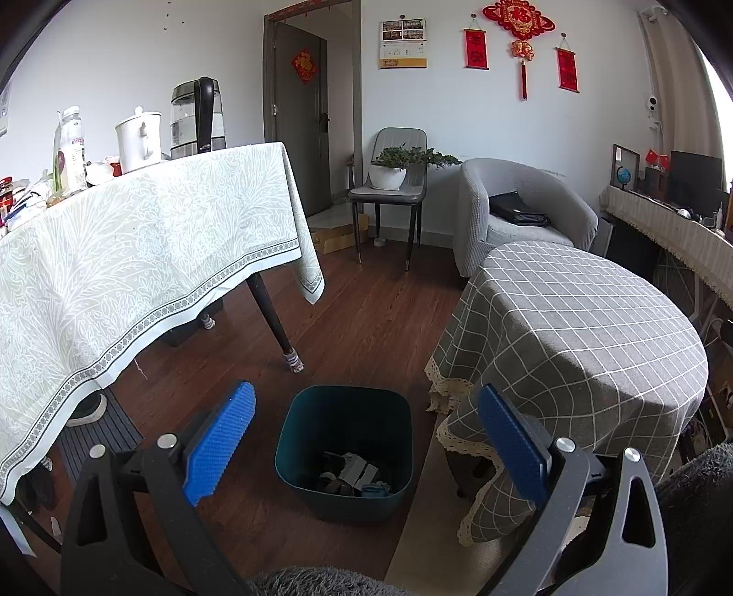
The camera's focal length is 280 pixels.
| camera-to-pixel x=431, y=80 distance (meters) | 1.35 |
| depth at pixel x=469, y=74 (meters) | 1.24 |
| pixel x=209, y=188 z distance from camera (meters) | 0.42 |
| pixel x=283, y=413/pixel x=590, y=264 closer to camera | pixel x=590, y=264 |
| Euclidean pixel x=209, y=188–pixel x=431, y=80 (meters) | 1.70 |
